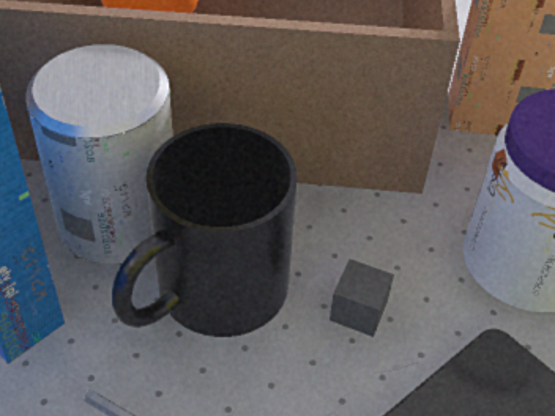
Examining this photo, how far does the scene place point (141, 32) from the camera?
0.438 m

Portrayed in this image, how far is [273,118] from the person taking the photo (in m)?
0.479

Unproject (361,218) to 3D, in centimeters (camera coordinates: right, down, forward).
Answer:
(5.2, 0.6, 50.1)

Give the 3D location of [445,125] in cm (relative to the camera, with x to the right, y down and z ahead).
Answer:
(11.6, -5.8, 56.1)

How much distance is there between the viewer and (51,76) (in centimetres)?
41.1

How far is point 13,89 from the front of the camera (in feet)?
1.566

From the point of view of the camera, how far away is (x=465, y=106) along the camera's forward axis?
1.770 ft

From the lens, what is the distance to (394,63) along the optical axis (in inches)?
17.38

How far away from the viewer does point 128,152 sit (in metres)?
0.402

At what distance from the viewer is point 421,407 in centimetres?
40.8

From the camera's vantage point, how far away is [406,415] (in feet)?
1.329

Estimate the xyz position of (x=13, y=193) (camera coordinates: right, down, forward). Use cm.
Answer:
(-11.8, -0.7, 35.3)
